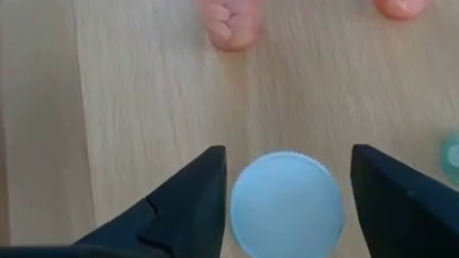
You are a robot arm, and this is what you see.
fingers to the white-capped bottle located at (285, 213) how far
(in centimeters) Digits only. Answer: 2.1
